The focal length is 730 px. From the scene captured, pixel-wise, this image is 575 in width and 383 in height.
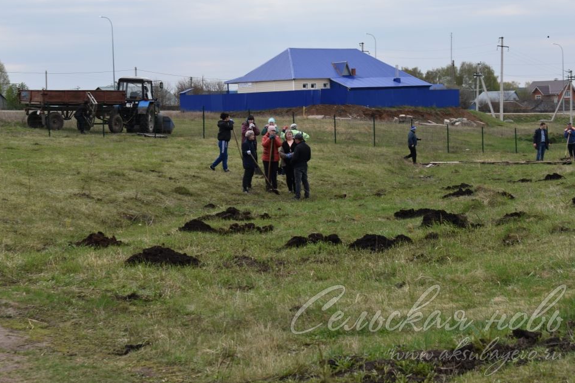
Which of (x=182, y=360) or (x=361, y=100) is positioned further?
(x=361, y=100)

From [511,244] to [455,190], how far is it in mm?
9834

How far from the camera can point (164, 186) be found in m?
19.5

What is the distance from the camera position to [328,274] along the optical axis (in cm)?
1016

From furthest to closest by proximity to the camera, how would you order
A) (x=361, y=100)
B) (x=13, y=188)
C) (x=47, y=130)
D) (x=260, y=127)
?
(x=361, y=100) > (x=260, y=127) > (x=47, y=130) > (x=13, y=188)

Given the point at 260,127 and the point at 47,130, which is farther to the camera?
the point at 260,127

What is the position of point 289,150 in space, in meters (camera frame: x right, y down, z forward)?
(0.05, -1.10, 19.89)

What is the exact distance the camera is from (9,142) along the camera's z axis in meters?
24.2

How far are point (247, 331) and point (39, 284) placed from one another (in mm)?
3540

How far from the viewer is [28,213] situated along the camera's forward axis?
559 inches

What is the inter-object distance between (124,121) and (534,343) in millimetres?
30040

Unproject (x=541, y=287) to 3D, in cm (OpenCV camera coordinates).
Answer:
(290, 109, 837)

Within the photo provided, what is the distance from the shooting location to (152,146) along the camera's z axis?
26.8 metres

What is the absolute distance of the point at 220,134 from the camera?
21970 millimetres

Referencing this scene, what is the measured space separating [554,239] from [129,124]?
2600 centimetres

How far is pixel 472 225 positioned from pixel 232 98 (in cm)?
5872

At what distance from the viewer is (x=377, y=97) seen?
7081 centimetres

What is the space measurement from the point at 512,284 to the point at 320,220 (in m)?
7.11

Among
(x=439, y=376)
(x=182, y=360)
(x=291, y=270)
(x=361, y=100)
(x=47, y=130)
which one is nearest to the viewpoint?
(x=439, y=376)

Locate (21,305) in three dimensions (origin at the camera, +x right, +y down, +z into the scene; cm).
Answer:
(-315, 135, 866)

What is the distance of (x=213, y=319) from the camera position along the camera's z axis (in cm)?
819

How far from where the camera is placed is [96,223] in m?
14.9

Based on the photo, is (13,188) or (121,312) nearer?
(121,312)
